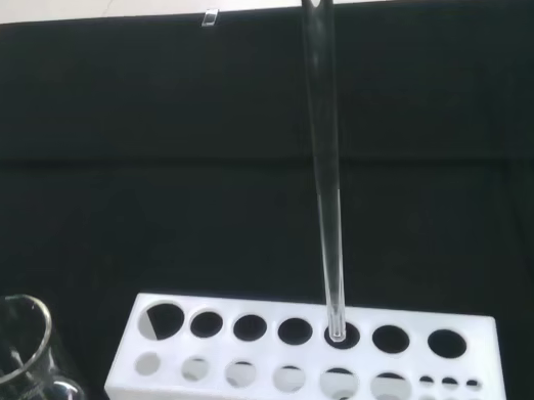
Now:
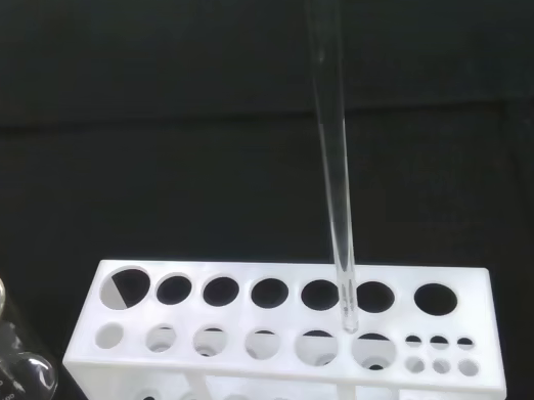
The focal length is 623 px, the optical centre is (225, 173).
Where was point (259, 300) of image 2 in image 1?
[285, 337]
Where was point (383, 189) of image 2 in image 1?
[394, 237]
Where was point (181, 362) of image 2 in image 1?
[215, 392]
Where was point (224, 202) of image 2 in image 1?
[245, 241]
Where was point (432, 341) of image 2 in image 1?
[443, 381]
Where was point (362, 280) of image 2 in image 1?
[380, 324]
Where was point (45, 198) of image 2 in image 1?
[75, 231]
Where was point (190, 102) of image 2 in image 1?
[212, 145]
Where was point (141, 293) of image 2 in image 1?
[174, 326]
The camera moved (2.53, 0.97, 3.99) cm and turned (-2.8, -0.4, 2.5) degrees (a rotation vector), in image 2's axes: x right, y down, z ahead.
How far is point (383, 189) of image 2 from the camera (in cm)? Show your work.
In image 1: (394, 237)
Lens distortion: small
With the camera's turn undone = (394, 237) rotated by (2.8, 0.4, -2.5) degrees = (400, 199)
Shift in x = 400 - 383 = 17 px
Pixels from centre = 400 - 225 = 175 px
Depth = (focal length · move right - pixels from centre · move ahead) / shift = (623 · 2.53 - 175 · 3.99) / 17 = (1576.19 - 698.25) / 17 = 877.94 / 17 = 51.6 cm
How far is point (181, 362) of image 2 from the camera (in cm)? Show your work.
In image 1: (215, 392)
Lens distortion: small
With the camera's turn undone = (215, 392) rotated by (2.8, 0.4, -2.5) degrees = (228, 358)
Shift in x = 228 - 181 = 47 px
Pixels from centre = 228 - 225 = 3 px
Depth = (focal length · move right - pixels from centre · move ahead) / shift = (623 · 2.53 - 3 · 3.99) / 47 = (1576.19 - 11.97) / 47 = 1564.22 / 47 = 33.3 cm
